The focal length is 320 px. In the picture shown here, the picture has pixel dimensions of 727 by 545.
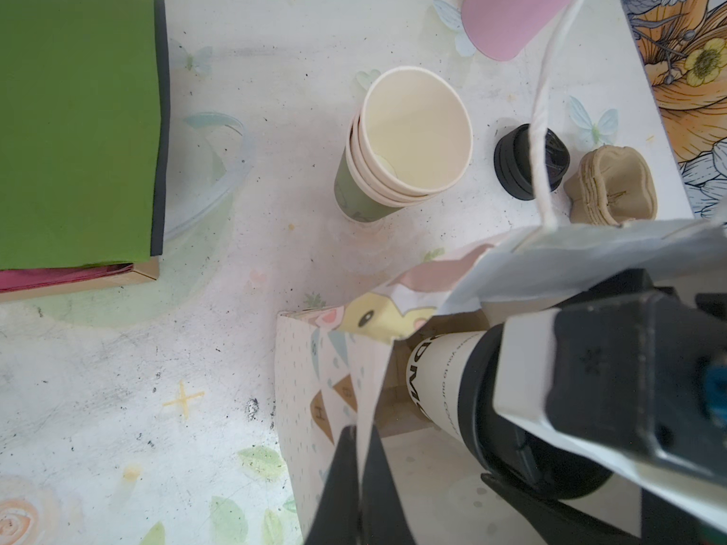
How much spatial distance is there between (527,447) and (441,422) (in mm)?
63

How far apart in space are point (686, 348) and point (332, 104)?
36.3 centimetres

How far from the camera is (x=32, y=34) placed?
0.225 meters

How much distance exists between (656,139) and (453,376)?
0.624 meters

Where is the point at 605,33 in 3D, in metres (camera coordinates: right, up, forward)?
(0.403, 0.373, 0.527)

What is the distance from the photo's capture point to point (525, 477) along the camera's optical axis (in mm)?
149

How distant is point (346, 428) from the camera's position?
92 millimetres

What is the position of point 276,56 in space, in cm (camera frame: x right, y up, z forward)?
(-9.6, 22.4, 34.7)

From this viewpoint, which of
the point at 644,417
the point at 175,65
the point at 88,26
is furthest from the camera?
the point at 175,65

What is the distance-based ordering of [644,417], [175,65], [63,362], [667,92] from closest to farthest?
1. [644,417]
2. [63,362]
3. [175,65]
4. [667,92]

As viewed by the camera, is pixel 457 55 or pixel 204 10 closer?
pixel 204 10

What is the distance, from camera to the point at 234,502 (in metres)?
0.291

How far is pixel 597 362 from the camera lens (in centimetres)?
7.3

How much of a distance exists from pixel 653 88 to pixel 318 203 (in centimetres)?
71.0

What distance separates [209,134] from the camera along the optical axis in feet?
1.039

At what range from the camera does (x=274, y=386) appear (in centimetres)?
31.1

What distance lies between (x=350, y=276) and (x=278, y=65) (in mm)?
231

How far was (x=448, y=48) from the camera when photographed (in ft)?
1.381

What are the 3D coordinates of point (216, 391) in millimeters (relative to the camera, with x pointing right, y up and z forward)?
(-135, -101, 295)

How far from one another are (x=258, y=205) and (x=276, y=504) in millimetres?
267

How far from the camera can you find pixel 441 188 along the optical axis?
0.730 feet

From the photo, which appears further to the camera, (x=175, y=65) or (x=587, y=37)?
(x=587, y=37)

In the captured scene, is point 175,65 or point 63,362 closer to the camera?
point 63,362
